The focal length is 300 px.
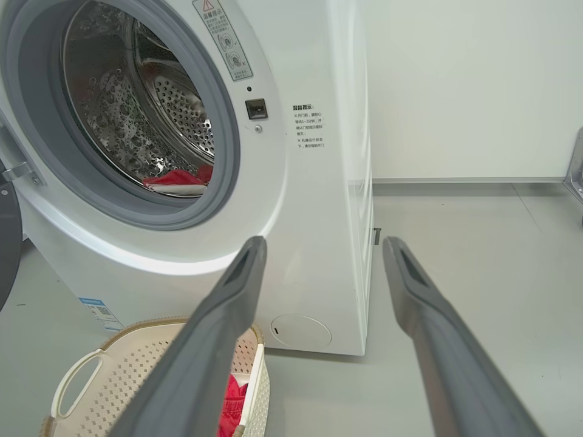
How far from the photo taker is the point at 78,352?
26.77 inches

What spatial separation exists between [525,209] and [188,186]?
0.916m

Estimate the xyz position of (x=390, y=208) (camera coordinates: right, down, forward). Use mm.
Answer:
(321, -34, 966)

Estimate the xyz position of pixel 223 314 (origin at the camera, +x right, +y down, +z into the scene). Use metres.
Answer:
(-0.018, 0.026, 0.080)

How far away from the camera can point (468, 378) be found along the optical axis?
0.060 meters

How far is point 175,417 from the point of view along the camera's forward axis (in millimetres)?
55

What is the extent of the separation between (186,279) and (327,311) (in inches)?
9.26

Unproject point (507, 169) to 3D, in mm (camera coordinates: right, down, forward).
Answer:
(624, -146, 834)

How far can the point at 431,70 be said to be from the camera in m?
0.750

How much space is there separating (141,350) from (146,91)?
576 mm

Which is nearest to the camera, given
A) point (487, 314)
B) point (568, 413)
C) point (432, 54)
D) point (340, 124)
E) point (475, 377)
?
point (475, 377)

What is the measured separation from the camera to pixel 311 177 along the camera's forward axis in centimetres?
34.4

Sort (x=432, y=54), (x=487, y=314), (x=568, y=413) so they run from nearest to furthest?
1. (x=568, y=413)
2. (x=487, y=314)
3. (x=432, y=54)

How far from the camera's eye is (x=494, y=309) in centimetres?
57.8

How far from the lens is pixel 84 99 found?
52.7cm

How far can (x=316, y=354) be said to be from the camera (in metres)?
0.569

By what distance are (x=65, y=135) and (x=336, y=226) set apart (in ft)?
1.397

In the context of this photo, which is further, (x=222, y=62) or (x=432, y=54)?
(x=432, y=54)

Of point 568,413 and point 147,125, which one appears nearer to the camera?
point 568,413

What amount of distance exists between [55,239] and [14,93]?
232mm

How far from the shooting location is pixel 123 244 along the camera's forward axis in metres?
0.514

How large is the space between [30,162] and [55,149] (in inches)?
1.90
